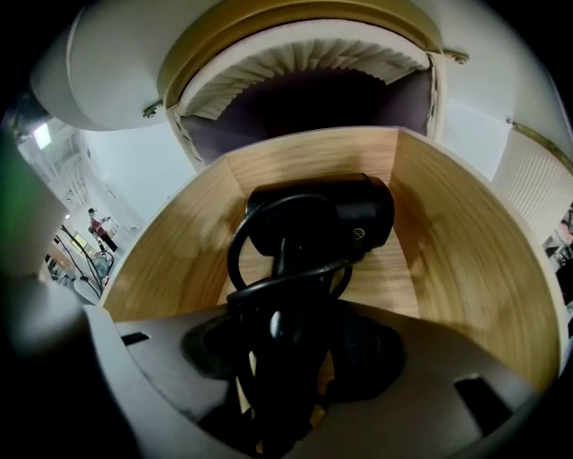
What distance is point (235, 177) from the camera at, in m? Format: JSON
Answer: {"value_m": 0.164}
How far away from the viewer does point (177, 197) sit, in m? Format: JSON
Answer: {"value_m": 0.090}
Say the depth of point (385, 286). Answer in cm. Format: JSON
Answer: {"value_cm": 10.3}
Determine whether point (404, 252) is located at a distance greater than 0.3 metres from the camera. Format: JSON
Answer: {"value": false}
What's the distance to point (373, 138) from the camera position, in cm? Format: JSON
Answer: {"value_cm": 10.7}
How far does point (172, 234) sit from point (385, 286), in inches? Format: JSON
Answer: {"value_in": 7.4}
